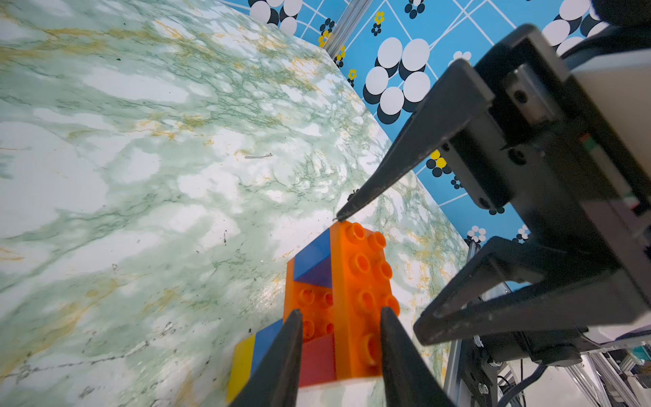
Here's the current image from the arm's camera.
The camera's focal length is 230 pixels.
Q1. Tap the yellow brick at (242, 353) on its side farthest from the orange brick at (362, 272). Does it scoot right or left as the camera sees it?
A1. right

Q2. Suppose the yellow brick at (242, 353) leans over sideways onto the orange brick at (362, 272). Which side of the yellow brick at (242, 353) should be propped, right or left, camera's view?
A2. right

